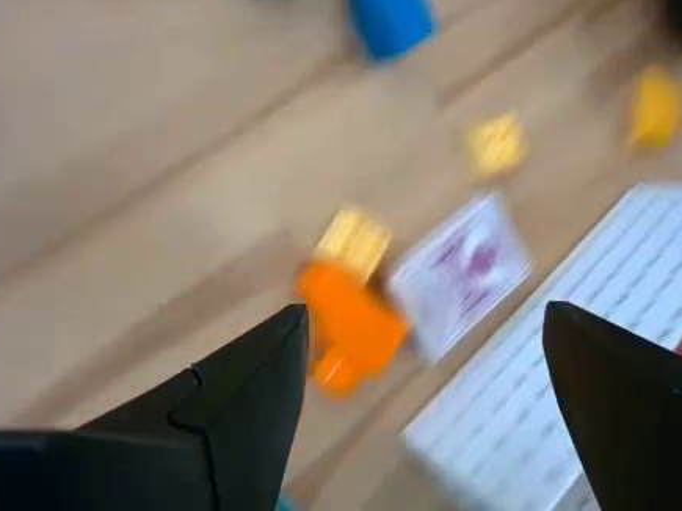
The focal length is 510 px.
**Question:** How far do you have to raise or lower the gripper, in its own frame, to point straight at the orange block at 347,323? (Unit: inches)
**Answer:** 3.4 inches down

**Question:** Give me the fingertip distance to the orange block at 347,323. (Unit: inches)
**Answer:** 7.0 inches

